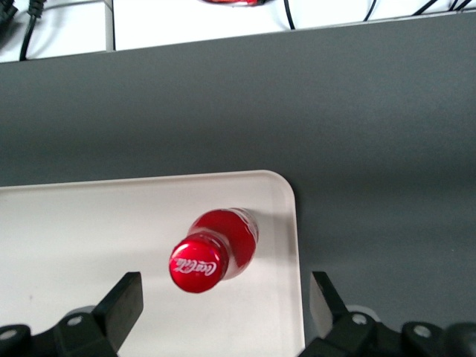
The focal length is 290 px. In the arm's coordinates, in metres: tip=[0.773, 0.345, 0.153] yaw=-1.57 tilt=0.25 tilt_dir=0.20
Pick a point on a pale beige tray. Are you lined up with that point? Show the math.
Pale beige tray: at (88, 230)
Going straight down, the gripper lands at: (223, 277)
Offset right in the image ~ -0.177 m
Offset up in the image ~ 0.017 m
Image right, in the arm's axes = (cos(yaw), sin(yaw)) = (cos(-1.57), sin(-1.57)) = (0.001, -1.000)
Image up, in the arm's axes = (-sin(yaw), cos(yaw)) = (1.000, 0.001)
Move = offset right * image right + offset up * image up = -0.177 * (0.001, -1.000) + 0.017 * (1.000, 0.001) = (0.017, 0.177) m
New position = tip + move = (0.773, 0.345) + (0.017, 0.177) = (0.790, 0.522) m
Distance to move = sqrt(0.017**2 + 0.177**2) = 0.178 m
Lined up (within 0.02 m)? 0.178 >= 0.02, so no
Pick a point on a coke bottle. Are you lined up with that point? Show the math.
Coke bottle: at (213, 249)
Going straight down, the gripper lands at: (223, 277)
Offset right in the image ~ -0.003 m
Offset up in the image ~ 0.017 m
Image right, in the arm's axes = (cos(yaw), sin(yaw)) = (cos(-1.57), sin(-1.57)) = (0.001, -1.000)
Image up, in the arm's axes = (-sin(yaw), cos(yaw)) = (1.000, 0.001)
Move = offset right * image right + offset up * image up = -0.003 * (0.001, -1.000) + 0.017 * (1.000, 0.001) = (0.017, 0.003) m
New position = tip + move = (0.773, 0.345) + (0.017, 0.003) = (0.790, 0.348) m
Distance to move = sqrt(0.017**2 + 0.003**2) = 0.017 m
Lined up (within 0.02 m)? 0.017 < 0.02, so yes
